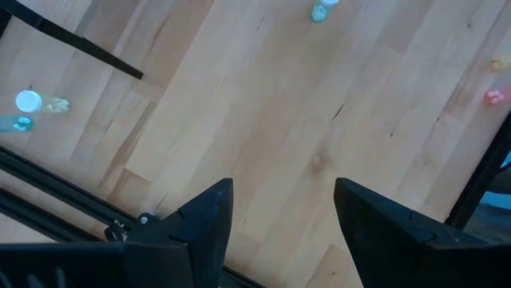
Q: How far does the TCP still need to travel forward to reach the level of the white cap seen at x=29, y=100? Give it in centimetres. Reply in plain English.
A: The white cap seen at x=29, y=100 lies ahead of the gripper tips, along the gripper axis, by 21.5 cm.
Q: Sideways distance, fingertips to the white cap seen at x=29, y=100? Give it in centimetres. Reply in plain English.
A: Relative to the jaws, the side-to-side position of the white cap seen at x=29, y=100 is 29.0 cm left.
